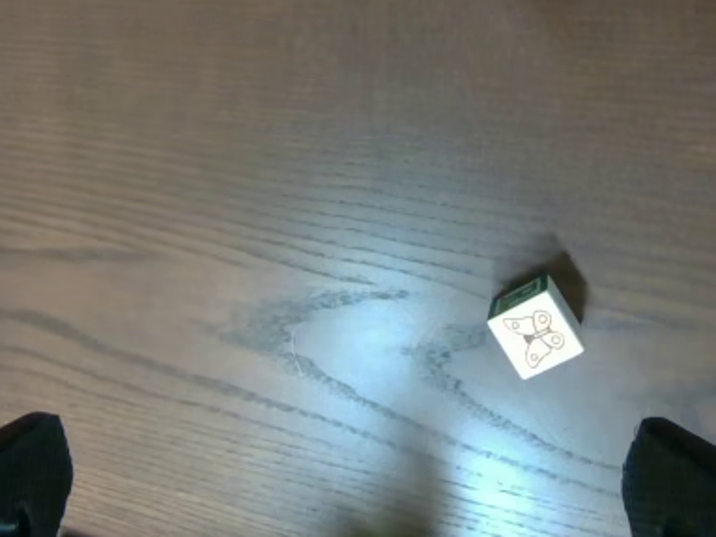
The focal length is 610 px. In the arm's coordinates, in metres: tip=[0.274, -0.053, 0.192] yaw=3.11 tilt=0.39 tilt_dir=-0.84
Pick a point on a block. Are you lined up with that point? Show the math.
Block: pixel (533, 324)
Where the gripper would land: (457, 233)
Gap right in the image ≈ 0.036 m
Gap up in the image ≈ -0.032 m
Image right, in the arm's axes = (cos(yaw), sin(yaw)) = (cos(3.11), sin(3.11)) = (-1.000, 0.032)
Image up, in the arm's axes = (-sin(yaw), cos(yaw)) = (-0.032, -1.000)
Move = gap right · image right + gap up · image up = 0.036 · (-1.000, 0.032) + (-0.032) · (-0.032, -1.000) = (-0.035, 0.033) m
Target = tip + move = (0.274, -0.053) + (-0.035, 0.033) = (0.239, -0.020) m
Length of the move = √((-0.035)² + 0.033²) = 0.048 m
Lined up (within 0.02 m)? 0.048 ≥ 0.02, so no
